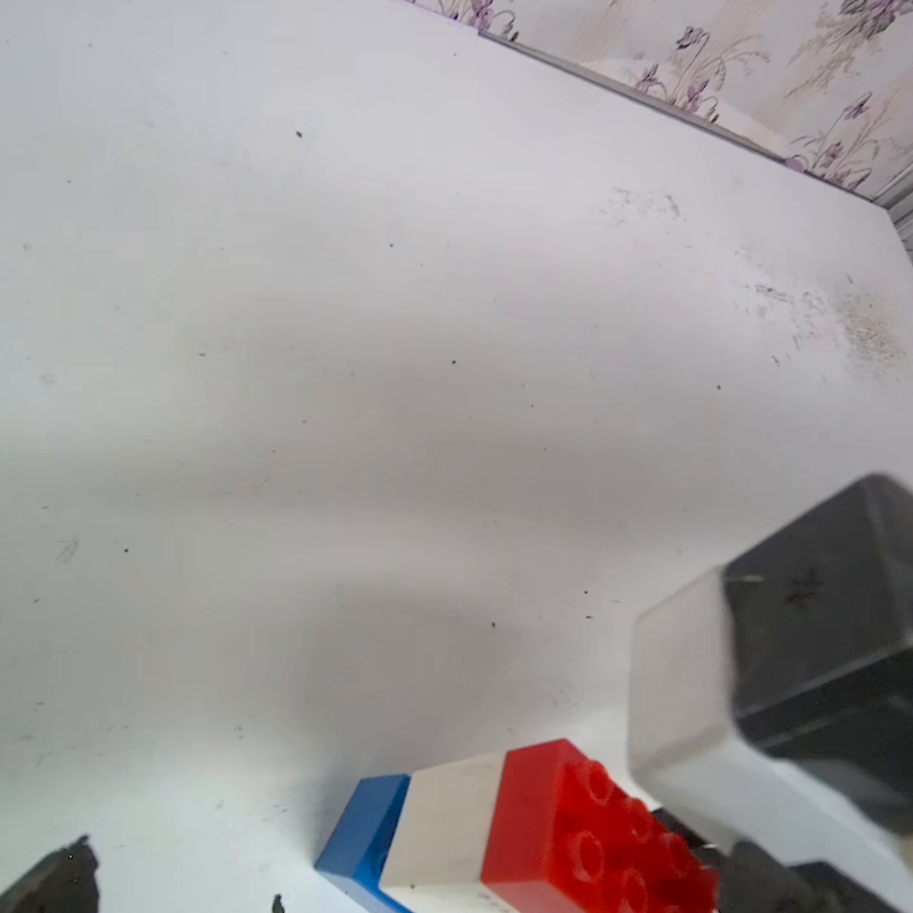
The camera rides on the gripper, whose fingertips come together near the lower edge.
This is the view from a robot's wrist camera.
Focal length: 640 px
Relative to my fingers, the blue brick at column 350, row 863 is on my left.
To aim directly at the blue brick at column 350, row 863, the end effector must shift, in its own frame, down.
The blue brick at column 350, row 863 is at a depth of 20 cm.
